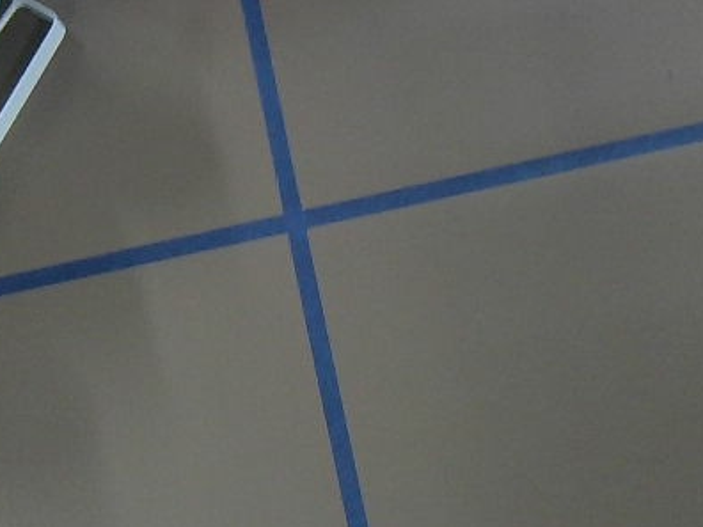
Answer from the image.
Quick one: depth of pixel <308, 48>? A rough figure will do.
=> 44 centimetres
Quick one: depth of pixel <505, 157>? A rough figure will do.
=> 43 centimetres
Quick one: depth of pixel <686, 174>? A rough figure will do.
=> 43 centimetres
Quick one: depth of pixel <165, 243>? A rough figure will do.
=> 43 centimetres
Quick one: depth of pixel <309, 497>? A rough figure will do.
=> 41 centimetres
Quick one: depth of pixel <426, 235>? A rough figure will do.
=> 43 centimetres
